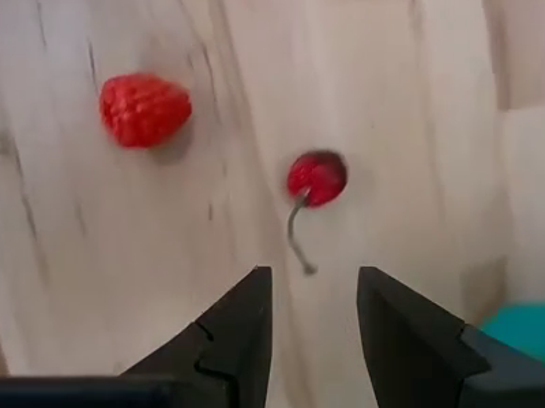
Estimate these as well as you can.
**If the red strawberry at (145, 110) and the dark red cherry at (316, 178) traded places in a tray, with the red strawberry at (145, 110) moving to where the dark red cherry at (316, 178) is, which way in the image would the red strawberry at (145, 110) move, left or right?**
Right

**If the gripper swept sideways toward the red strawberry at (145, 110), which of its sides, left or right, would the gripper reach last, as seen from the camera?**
Left

